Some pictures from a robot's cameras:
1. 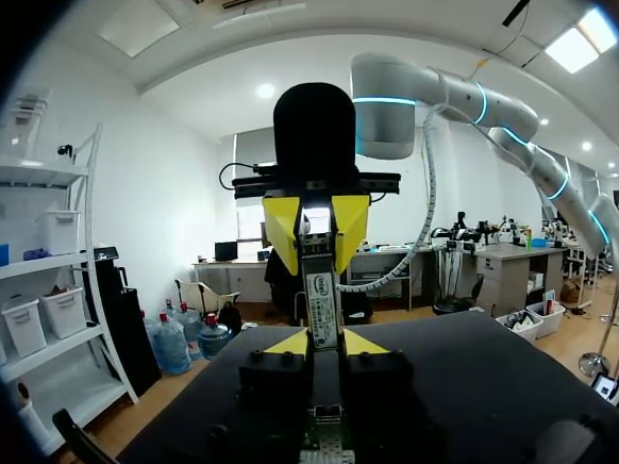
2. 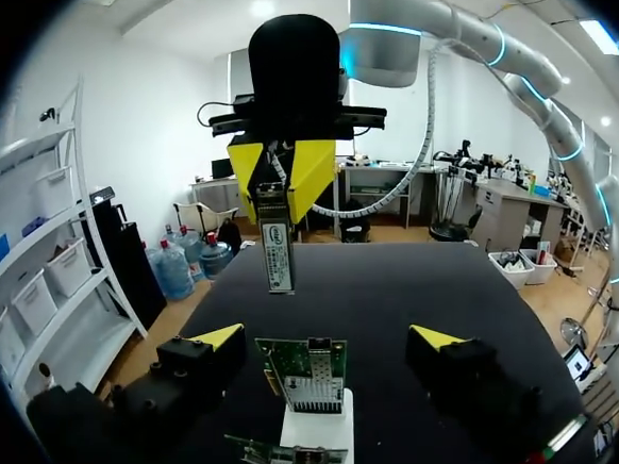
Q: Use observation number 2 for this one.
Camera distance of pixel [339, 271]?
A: 0.48 m.
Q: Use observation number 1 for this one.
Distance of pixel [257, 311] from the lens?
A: 2.82 m.
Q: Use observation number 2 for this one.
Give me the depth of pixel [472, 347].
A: 0.06 m.
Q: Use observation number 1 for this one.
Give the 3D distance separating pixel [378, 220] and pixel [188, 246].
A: 2.39 m.
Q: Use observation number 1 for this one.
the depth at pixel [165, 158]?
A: 2.03 m.
